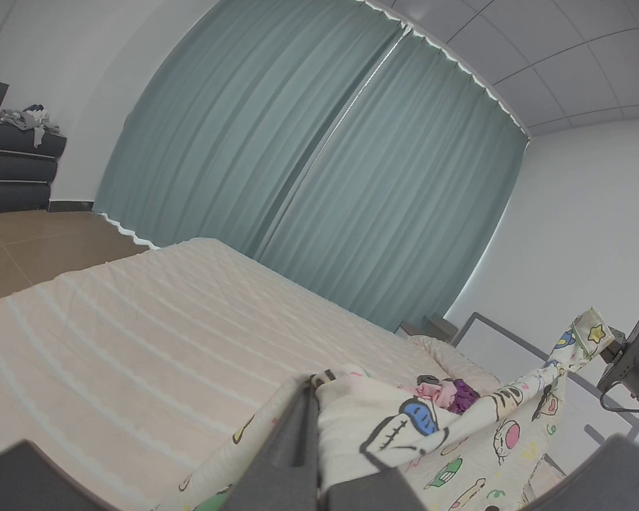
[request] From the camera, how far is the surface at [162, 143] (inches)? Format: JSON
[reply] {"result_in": 53}
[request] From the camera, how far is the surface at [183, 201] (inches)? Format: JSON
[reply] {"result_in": 57}
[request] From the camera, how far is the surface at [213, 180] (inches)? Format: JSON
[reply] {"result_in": 57}
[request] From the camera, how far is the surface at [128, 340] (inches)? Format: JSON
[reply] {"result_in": 11}
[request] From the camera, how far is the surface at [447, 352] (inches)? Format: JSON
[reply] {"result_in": 49}
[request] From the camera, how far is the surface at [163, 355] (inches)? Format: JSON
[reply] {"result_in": 13}
